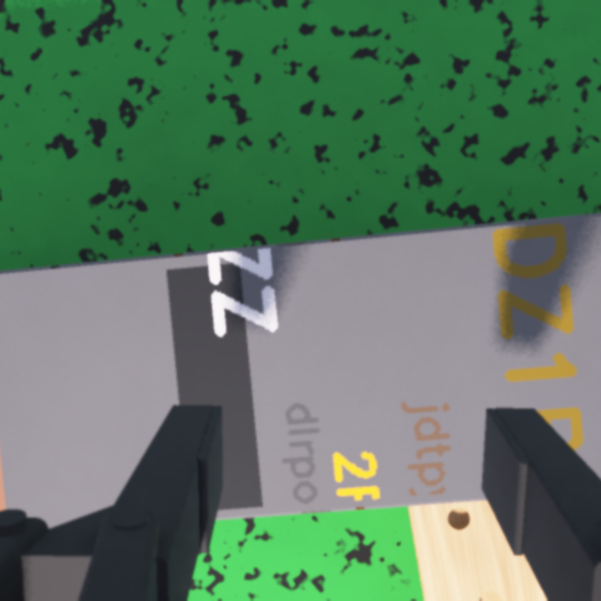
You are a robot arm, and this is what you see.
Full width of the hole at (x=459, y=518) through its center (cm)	0.7
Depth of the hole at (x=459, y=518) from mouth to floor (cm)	0.5
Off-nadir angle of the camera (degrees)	4
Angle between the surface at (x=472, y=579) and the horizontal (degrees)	0
